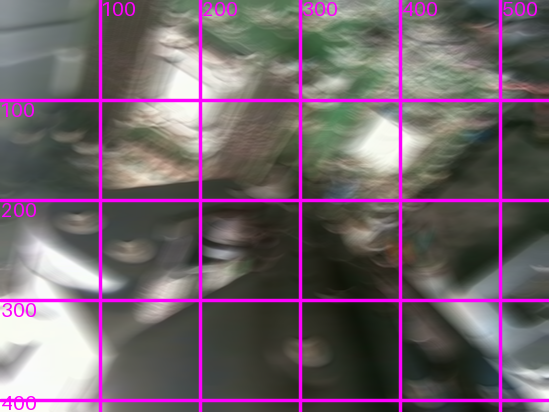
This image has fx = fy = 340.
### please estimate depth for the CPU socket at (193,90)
0.272 meters

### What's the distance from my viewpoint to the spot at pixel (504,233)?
0.202 meters

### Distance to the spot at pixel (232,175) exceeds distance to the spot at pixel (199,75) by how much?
0.051 meters

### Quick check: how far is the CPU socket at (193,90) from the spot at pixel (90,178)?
0.153 meters

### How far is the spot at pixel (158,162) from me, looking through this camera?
0.320 meters

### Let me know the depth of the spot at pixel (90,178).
0.340 meters

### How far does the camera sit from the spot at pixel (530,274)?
0.185 meters

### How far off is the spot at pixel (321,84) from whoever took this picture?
0.266 meters

